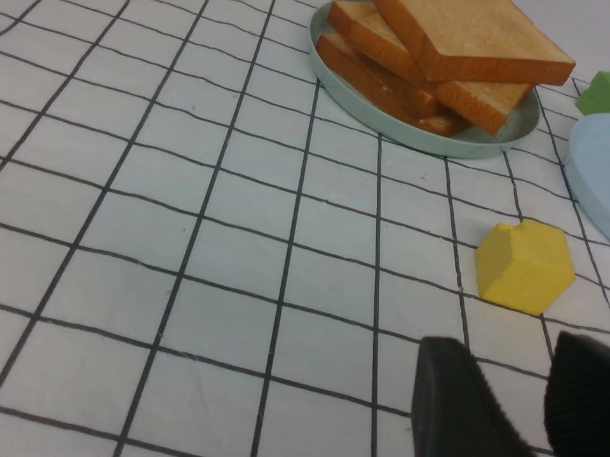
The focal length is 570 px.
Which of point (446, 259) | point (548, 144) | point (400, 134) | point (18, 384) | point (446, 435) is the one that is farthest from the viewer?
point (548, 144)

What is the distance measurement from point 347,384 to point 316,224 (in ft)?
0.304

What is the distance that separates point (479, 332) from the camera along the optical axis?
0.281m

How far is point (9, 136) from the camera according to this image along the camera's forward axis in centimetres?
27.6

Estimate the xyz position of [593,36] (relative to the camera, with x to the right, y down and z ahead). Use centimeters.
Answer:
(26.5, -17.7, 54.3)

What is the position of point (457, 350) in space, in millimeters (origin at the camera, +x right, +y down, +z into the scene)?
(28, 22, 106)

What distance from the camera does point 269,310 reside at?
0.247 metres

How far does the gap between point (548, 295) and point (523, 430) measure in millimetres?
76

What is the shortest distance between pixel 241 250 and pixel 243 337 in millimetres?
49

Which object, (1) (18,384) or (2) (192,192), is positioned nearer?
(1) (18,384)

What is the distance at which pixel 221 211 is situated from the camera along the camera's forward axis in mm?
280

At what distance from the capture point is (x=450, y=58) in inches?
13.46

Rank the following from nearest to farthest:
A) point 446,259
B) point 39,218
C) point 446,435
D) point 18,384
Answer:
point 446,435 → point 18,384 → point 39,218 → point 446,259

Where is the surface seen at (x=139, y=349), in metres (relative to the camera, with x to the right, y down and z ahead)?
(-0.063, 0.046, 0.215)

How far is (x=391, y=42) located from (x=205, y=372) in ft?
0.812

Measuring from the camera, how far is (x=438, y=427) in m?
0.088

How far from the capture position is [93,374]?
20.0cm

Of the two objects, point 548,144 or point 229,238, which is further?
point 548,144

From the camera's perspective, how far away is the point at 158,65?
1.166 feet

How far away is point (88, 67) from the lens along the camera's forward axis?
0.331 metres

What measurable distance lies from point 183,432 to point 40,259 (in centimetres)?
9.4

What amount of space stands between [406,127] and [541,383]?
0.178m

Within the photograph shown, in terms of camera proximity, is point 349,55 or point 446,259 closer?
point 446,259
